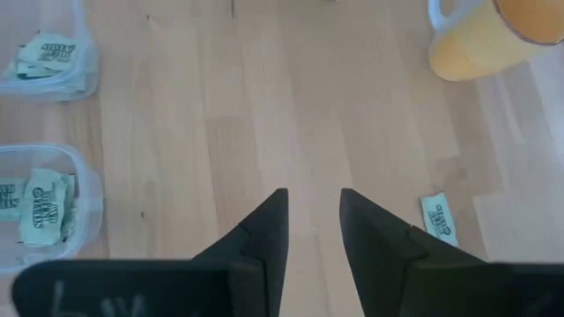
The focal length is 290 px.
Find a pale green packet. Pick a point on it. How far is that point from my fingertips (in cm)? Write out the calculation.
Where the fingertips would meet: pixel (310, 207), depth ≈ 10.9 cm
Pale green packet: pixel (46, 188), depth ≈ 22.6 cm
Forward = object depth − fingertip depth = 22.6 − 10.9 = 11.7 cm
Right of the fingertips ≈ -20.0 cm
Down from the fingertips ≈ 0.6 cm
Straight-line distance = √(forward² + right² + down²) = √(11.7² + (-20.0)² + 0.6²) = 23.2 cm
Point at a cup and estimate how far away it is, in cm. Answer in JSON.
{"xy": [494, 32], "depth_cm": 25.8}
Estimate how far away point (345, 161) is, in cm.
29.7
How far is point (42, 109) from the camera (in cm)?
24.9
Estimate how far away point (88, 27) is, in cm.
27.1
